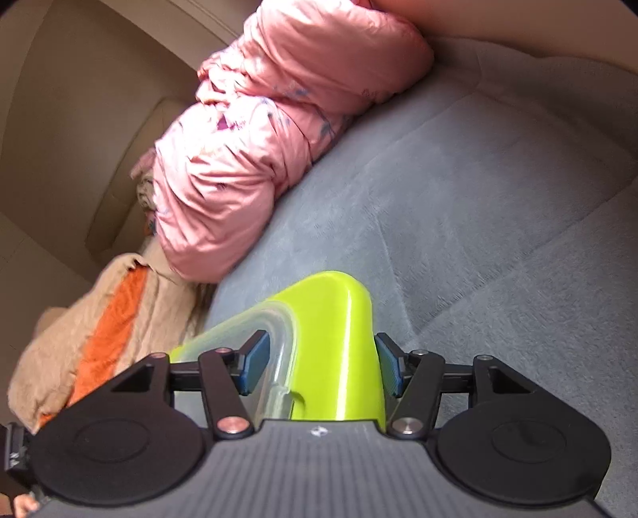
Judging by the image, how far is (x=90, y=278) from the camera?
2.679 meters

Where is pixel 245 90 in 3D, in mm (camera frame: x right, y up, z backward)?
(-192, 455, -621)

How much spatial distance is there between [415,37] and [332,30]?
18.0 cm

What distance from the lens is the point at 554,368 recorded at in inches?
5.97

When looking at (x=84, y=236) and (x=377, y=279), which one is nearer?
(x=377, y=279)

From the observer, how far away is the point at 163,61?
1318 mm

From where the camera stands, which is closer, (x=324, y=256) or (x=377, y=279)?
(x=377, y=279)

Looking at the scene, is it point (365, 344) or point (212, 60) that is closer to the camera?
point (365, 344)

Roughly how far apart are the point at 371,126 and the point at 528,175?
0.427m

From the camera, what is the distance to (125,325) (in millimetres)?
767

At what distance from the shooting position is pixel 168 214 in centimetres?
68.0

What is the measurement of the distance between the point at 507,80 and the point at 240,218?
0.583 m

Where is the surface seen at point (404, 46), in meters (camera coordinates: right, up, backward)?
(0.170, 0.472, -0.464)

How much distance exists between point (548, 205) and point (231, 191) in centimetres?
54.9

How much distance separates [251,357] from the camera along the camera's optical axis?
0.102 m

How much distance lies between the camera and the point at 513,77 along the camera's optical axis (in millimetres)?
293

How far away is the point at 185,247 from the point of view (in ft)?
2.143

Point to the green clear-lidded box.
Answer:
(331, 339)

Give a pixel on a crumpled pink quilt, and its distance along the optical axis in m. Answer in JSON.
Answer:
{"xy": [255, 132], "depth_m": 0.562}
